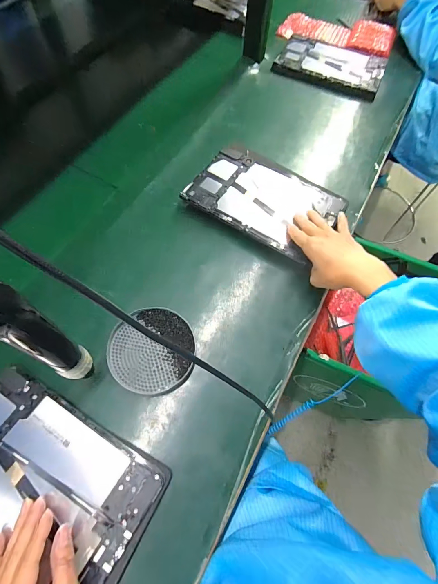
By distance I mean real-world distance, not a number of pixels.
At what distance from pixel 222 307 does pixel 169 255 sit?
0.126m

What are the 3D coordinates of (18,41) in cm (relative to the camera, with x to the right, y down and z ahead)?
(-60.2, -75.5, 89.3)

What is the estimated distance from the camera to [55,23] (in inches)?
35.58

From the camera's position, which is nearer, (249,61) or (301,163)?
(301,163)

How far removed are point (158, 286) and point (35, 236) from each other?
22.1 centimetres

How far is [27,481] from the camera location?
32.4 centimetres

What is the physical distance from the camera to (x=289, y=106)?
0.637 metres

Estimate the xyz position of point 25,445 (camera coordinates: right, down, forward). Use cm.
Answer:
(-21.9, 17.5, 33.7)

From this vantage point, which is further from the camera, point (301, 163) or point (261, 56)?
point (261, 56)

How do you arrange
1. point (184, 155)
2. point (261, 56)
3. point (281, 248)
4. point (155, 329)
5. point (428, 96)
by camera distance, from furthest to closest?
point (428, 96)
point (261, 56)
point (184, 155)
point (281, 248)
point (155, 329)

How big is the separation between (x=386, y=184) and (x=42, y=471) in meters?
1.582

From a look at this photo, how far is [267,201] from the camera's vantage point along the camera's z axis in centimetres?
50.0

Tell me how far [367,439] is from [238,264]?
0.837 m

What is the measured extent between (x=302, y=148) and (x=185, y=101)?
272 mm

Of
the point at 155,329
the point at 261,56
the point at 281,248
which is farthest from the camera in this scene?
the point at 261,56

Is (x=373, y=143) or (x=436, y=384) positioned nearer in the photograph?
(x=436, y=384)

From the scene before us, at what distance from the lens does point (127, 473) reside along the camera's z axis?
13.02 inches

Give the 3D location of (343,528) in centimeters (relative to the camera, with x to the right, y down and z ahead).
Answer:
(15.4, 29.3, 36.8)

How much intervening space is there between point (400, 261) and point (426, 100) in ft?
1.890

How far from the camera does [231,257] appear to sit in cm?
47.3

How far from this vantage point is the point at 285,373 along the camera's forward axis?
409 millimetres

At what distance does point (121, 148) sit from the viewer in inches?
22.79

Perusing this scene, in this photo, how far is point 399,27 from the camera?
2.353 ft
